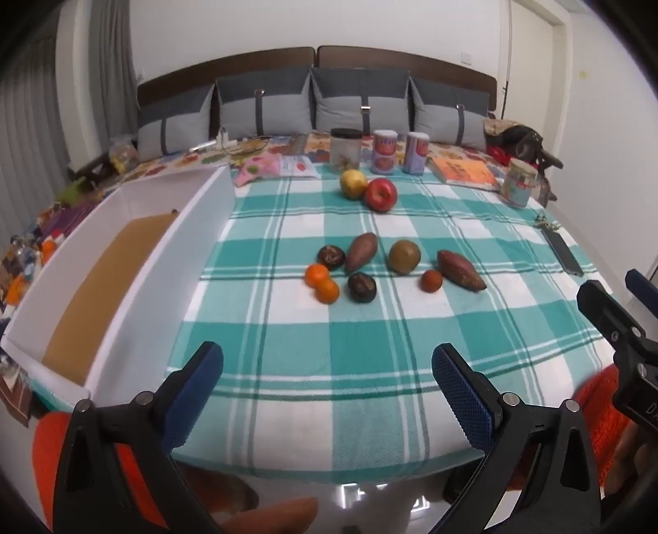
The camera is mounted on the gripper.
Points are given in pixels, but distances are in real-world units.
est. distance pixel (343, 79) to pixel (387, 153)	93.2 centimetres
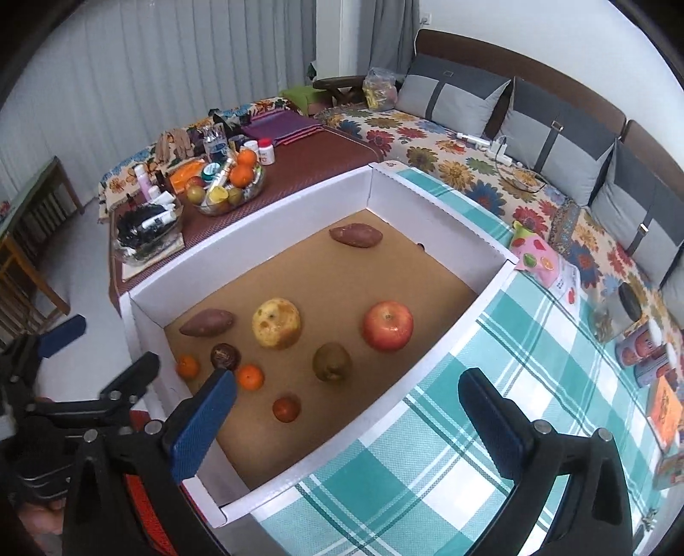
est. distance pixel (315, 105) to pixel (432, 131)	69.5 centimetres
